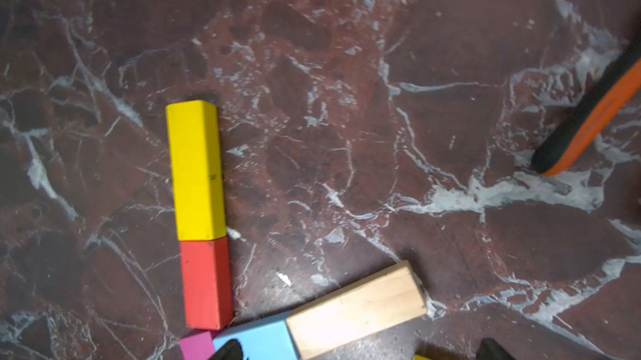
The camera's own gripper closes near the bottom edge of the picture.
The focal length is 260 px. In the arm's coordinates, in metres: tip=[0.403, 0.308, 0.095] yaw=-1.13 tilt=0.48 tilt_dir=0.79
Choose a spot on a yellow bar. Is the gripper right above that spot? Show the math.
Yellow bar: pixel (191, 116)
Where the gripper would land: (378, 289)
Offset right in the picture ≈ -0.131 m
Offset up in the picture ≈ 0.104 m
Picture right, in the arm's axes = (cos(yaw), sin(yaw)) = (cos(-1.13), sin(-1.13)) = (0.427, -0.904)
Picture up, in the arm's axes = (-sin(yaw), cos(yaw)) = (0.904, 0.427)
Move = offset right × picture right + offset up × picture up = -0.131 × (0.427, -0.904) + 0.104 × (0.904, 0.427) = (0.038, 0.163) m
Target = tip + move = (0.403, 0.308) + (0.038, 0.163) = (0.441, 0.471) m
Distance to move = √(0.038² + 0.163²) = 0.167 m
Lined up (within 0.02 m)? 0.167 ≥ 0.02, so no
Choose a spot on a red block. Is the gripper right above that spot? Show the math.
Red block: pixel (206, 266)
Where the gripper would land: (378, 289)
Offset right in the picture ≈ -0.123 m
Offset up in the picture ≈ 0.006 m
Picture right, in the arm's axes = (cos(yaw), sin(yaw)) = (cos(-1.13), sin(-1.13)) = (0.427, -0.904)
Picture up, in the arm's axes = (-sin(yaw), cos(yaw)) = (0.904, 0.427)
Move = offset right × picture right + offset up × picture up = -0.123 × (0.427, -0.904) + 0.006 × (0.904, 0.427) = (-0.047, 0.114) m
Target = tip + move = (0.403, 0.308) + (-0.047, 0.114) = (0.356, 0.422) m
Distance to move = √((-0.047)² + 0.114²) = 0.123 m
Lined up (within 0.02 m)? 0.123 ≥ 0.02, so no
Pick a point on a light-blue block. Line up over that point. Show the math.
Light-blue block: pixel (262, 336)
Where the gripper would land: (378, 289)
Offset right in the picture ≈ -0.080 m
Offset up in the picture ≈ -0.038 m
Picture right, in the arm's axes = (cos(yaw), sin(yaw)) = (cos(-1.13), sin(-1.13)) = (0.427, -0.904)
Picture up, in the arm's axes = (-sin(yaw), cos(yaw)) = (0.904, 0.427)
Move = offset right × picture right + offset up × picture up = -0.080 × (0.427, -0.904) + (-0.038) × (0.904, 0.427) = (-0.069, 0.056) m
Target = tip + move = (0.403, 0.308) + (-0.069, 0.056) = (0.334, 0.364) m
Distance to move = √((-0.069)² + 0.056²) = 0.089 m
Lined up to begin with (within 0.02 m)? 0.089 ≥ 0.02, so no
